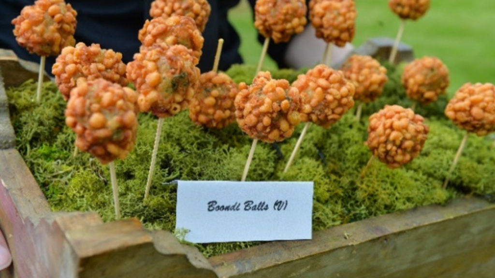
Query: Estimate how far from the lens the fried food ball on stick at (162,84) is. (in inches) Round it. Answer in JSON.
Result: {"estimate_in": 17}
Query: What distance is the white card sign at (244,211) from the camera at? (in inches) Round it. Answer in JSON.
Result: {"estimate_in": 19}
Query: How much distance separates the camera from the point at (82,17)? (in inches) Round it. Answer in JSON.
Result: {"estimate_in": 24}
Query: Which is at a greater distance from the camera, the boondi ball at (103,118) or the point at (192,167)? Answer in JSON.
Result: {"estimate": "point at (192,167)"}
